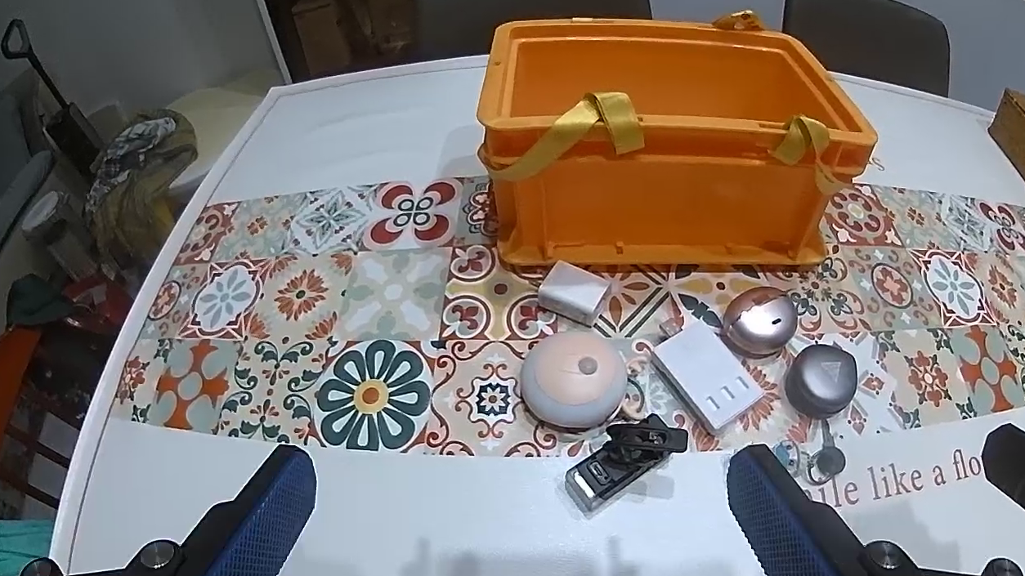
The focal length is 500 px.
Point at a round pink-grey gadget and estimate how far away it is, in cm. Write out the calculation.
Position in the image: (575, 381)
Opposite edges: (517, 380), (627, 380)
Apparent span = 627 − 517 = 110 px
Actual span ≈ 7.3 cm
Distance = focal length × actual span / apparent span = 500 × 7.3 / 110 = 33.2 cm
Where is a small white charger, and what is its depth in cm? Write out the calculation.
Position in the image: (573, 288)
Opposite edges: (544, 279), (603, 306)
Apparent span = √((603 − 544)² + (306 − 279)²) = 65 px
Actual span ≈ 4.9 cm
Distance = focal length × actual span / apparent span = 500 × 4.9 / 65 = 37.7 cm
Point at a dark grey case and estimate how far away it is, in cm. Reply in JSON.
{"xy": [822, 377], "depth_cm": 30.9}
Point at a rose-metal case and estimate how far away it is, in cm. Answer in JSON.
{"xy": [761, 320], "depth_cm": 34.0}
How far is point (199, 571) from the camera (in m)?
0.062
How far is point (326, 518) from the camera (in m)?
0.304
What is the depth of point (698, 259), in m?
0.394
